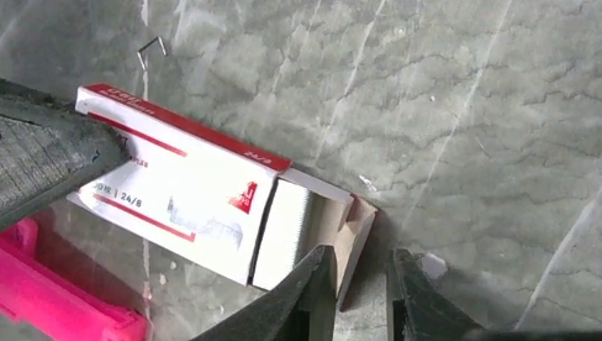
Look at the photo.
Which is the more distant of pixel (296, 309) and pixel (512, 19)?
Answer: Pixel (512, 19)
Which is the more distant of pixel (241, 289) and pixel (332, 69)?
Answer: Pixel (241, 289)
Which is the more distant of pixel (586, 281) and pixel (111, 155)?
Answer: Pixel (111, 155)
